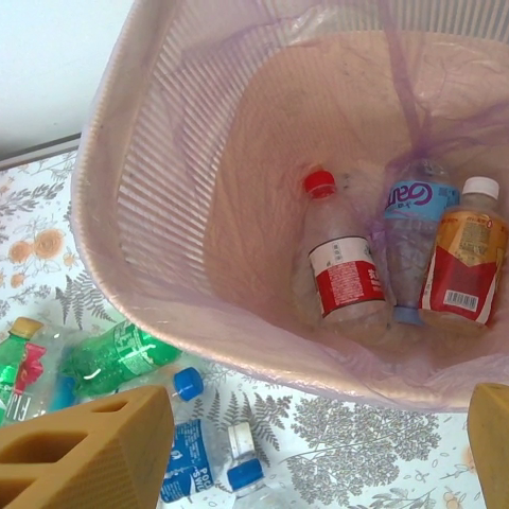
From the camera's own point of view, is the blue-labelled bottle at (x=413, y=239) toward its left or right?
right
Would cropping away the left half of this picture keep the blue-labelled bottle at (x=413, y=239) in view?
yes
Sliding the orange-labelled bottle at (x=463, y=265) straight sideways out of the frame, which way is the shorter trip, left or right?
right
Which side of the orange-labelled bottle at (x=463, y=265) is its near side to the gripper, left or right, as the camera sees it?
left
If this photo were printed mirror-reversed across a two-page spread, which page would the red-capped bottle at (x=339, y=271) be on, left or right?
left
